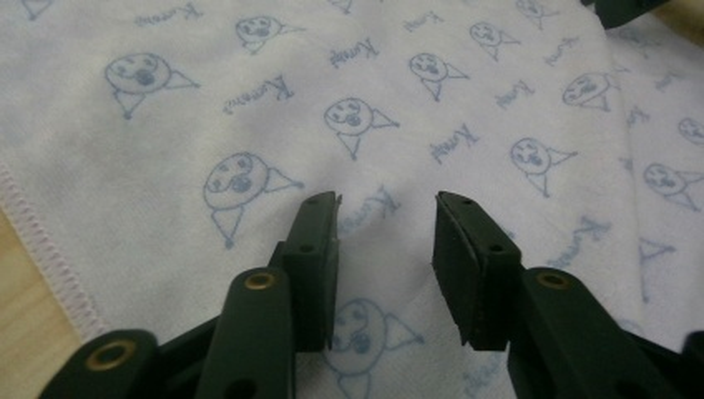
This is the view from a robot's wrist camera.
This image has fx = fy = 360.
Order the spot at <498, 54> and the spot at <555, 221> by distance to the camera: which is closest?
The spot at <555, 221>.
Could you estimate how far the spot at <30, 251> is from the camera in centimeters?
8.9 centimeters.
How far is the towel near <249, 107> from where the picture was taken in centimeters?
12.8 centimeters.
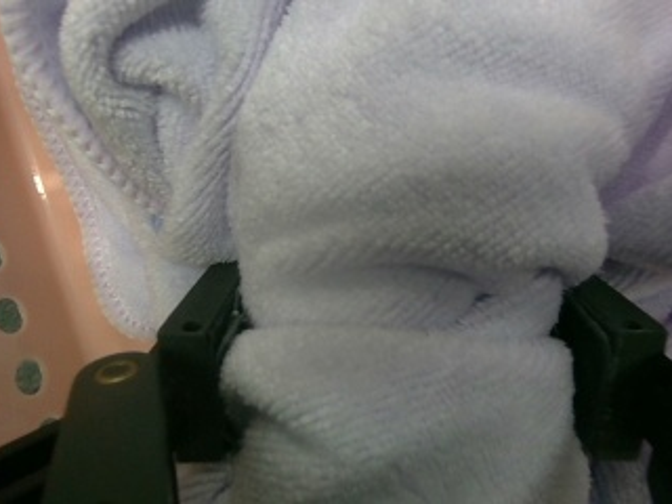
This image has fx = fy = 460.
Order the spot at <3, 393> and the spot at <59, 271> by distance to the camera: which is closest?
The spot at <3, 393>.
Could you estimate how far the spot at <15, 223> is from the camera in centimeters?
12.0 centimeters.
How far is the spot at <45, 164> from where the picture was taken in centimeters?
12.9 centimeters.
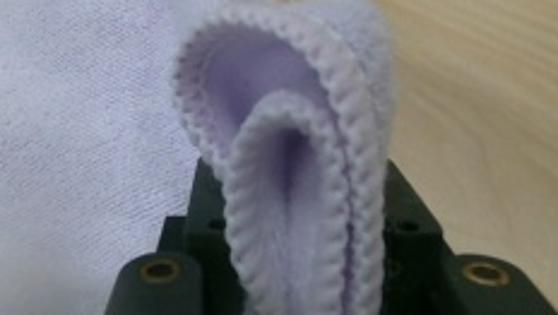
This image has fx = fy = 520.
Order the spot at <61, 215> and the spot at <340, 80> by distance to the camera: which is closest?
The spot at <340, 80>.
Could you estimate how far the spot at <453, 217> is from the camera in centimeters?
15.8 centimeters.
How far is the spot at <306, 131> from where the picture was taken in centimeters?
7.6 centimeters.
